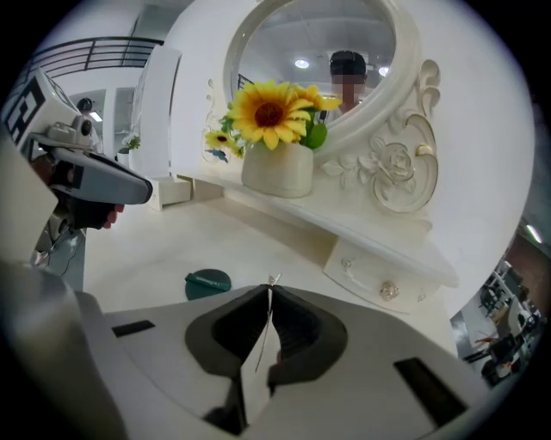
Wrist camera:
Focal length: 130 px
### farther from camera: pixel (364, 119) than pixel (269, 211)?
no

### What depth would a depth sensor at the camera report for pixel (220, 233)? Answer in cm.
24.5

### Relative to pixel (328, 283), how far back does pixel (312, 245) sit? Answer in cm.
7.8

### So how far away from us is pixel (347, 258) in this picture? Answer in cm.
15.3

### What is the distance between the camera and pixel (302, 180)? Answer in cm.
18.7

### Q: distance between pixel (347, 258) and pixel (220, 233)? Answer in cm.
22.1

